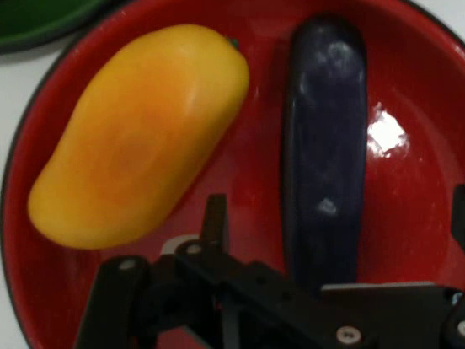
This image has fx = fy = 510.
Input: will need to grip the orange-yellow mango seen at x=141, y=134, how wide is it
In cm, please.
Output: 6.0 cm
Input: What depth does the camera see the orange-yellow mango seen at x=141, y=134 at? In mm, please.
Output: 209 mm
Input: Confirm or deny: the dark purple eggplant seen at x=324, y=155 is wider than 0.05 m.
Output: No
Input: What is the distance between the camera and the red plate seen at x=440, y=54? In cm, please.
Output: 22.4 cm
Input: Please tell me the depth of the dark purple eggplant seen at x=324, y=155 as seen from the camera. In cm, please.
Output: 21.9 cm
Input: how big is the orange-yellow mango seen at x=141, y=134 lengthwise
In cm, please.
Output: 11.0 cm
